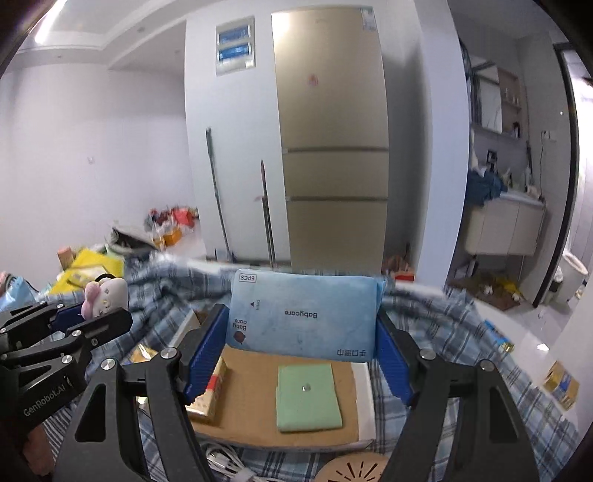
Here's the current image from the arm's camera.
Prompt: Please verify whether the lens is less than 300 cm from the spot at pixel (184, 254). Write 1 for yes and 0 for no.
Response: 1

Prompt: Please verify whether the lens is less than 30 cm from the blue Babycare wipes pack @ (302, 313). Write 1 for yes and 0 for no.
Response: 1

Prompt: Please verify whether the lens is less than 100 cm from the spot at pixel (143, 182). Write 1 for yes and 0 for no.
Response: 0

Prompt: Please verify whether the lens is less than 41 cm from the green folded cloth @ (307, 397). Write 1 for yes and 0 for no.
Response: 1

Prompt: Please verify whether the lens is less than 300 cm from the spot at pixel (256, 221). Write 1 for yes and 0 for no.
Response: 1

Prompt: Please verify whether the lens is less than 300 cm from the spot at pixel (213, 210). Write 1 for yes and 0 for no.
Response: 1

